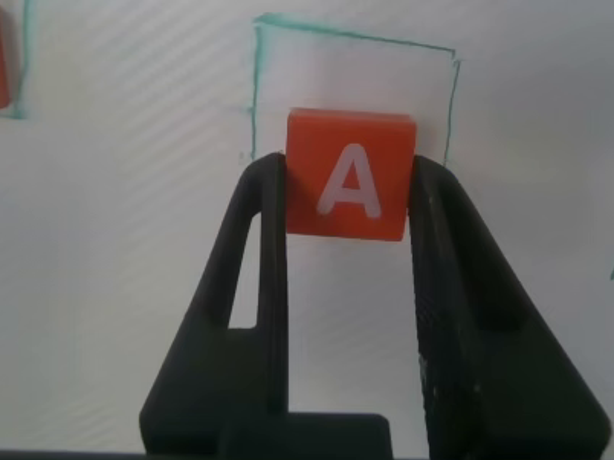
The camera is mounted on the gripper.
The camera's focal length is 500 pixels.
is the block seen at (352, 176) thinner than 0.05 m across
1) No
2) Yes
2) Yes
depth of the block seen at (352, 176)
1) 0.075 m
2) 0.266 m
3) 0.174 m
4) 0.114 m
4) 0.114 m
